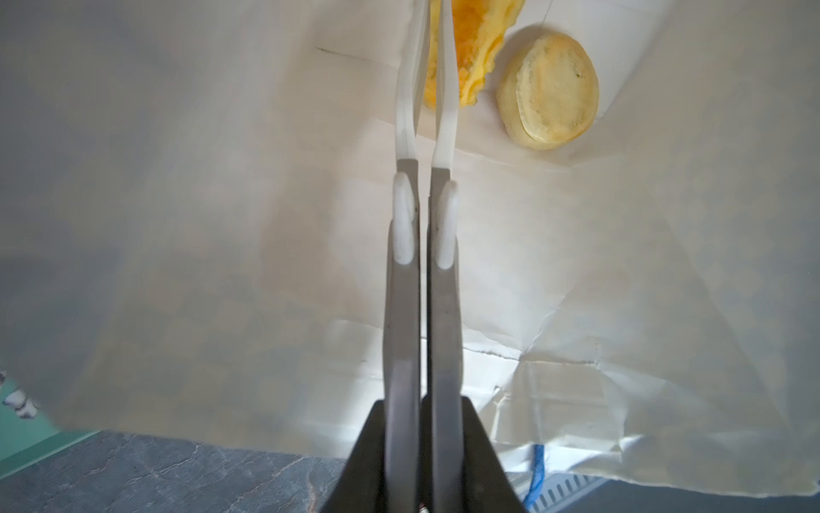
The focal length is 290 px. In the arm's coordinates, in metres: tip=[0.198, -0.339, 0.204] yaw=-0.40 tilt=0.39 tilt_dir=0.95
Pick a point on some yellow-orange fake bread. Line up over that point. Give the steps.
Yellow-orange fake bread: at (482, 18)
Where the gripper would land: (412, 420)
Gap right in the picture ≈ 0.062 m
Gap up in the picture ≈ 0.199 m
Picture right, in the arm's axes = (cos(yaw), sin(yaw)) = (cos(-0.40), sin(-0.40)) = (0.921, -0.389)
Picture up, in the arm's axes = (-sin(yaw), cos(yaw)) = (0.389, 0.921)
Move = gap right · picture right + gap up · picture up = 0.062 · (0.921, -0.389) + 0.199 · (0.389, 0.921) = (0.135, 0.159) m
Target = tip + move = (0.198, -0.339) + (0.135, 0.159) = (0.333, -0.180) m
Distance to move = √(0.135² + 0.159²) = 0.209 m
Already lined up (within 0.02 m)? 0.209 ≥ 0.02, so no
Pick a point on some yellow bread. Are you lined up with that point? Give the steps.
Yellow bread: at (548, 89)
Where the gripper would land: (412, 420)
Gap right in the picture ≈ 0.119 m
Gap up in the picture ≈ 0.160 m
Picture right, in the arm's axes = (cos(yaw), sin(yaw)) = (cos(-0.40), sin(-0.40)) = (0.921, -0.389)
Picture up, in the arm's axes = (-sin(yaw), cos(yaw)) = (0.389, 0.921)
Move = gap right · picture right + gap up · picture up = 0.119 · (0.921, -0.389) + 0.160 · (0.389, 0.921) = (0.172, 0.101) m
Target = tip + move = (0.198, -0.339) + (0.172, 0.101) = (0.370, -0.238) m
Distance to move = √(0.172² + 0.101²) = 0.199 m
Lined up (within 0.02 m)? 0.199 ≥ 0.02, so no
